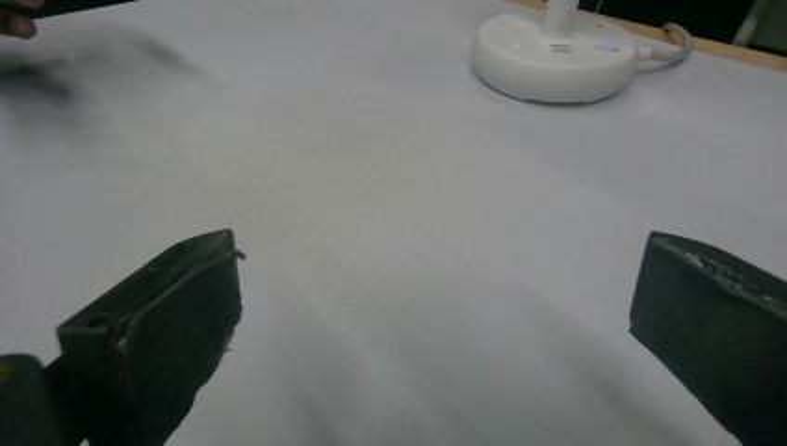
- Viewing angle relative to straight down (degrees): 45
